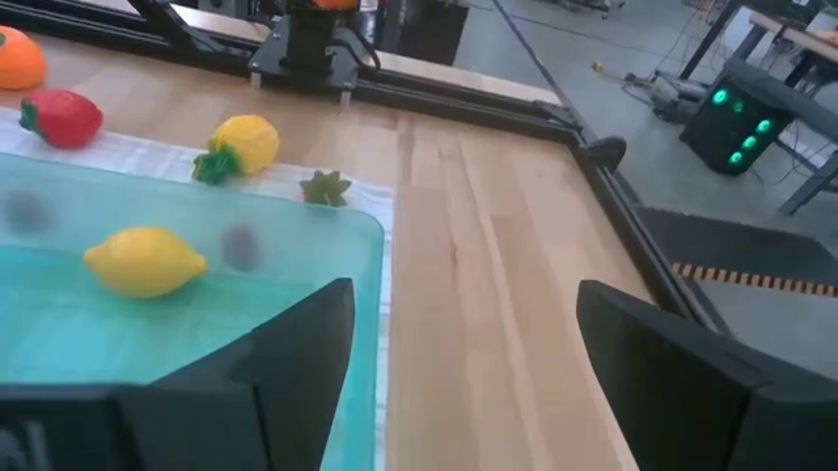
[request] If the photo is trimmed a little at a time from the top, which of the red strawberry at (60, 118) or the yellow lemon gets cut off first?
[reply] the red strawberry
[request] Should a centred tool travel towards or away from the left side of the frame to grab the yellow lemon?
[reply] towards
